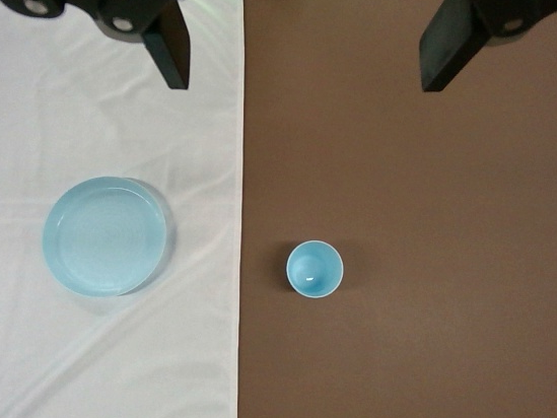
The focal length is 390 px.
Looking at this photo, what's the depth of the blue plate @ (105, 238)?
23.6 in
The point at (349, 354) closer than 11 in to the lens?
Nope
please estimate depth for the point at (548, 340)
23.3 in
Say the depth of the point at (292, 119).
25.6 in
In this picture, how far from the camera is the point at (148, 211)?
23.9 in
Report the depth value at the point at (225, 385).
22.3 in
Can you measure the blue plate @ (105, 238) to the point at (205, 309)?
7.4 in
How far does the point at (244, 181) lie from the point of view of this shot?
24.7 in
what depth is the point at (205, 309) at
23.1 in
